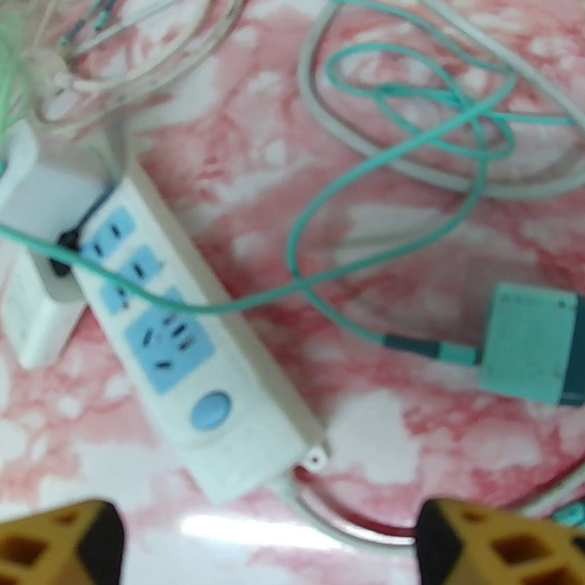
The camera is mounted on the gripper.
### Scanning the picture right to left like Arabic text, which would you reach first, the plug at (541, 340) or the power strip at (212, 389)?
The plug

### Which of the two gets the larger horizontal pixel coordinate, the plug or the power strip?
The plug

